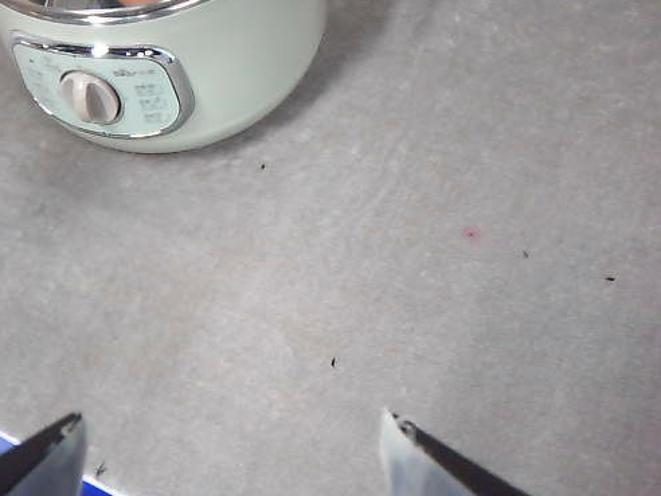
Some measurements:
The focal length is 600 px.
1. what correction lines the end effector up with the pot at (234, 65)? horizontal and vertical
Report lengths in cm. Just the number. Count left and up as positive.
+0.6, +7.9
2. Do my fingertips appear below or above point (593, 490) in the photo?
above
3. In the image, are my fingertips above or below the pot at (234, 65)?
below
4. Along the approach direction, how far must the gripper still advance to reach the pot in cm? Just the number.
30.6
